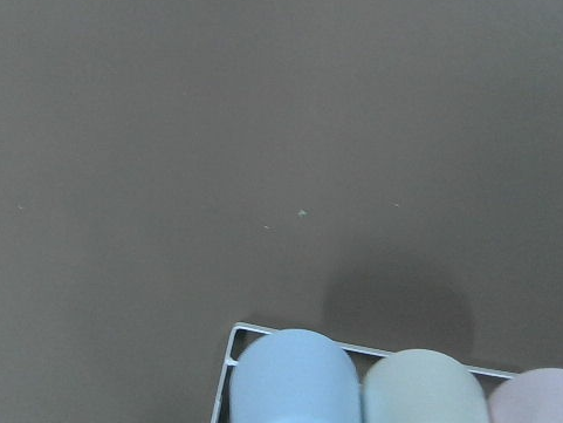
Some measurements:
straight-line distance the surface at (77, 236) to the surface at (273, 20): 218 mm.
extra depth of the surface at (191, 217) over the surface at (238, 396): 119 mm.
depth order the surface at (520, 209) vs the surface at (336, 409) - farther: The surface at (520, 209).
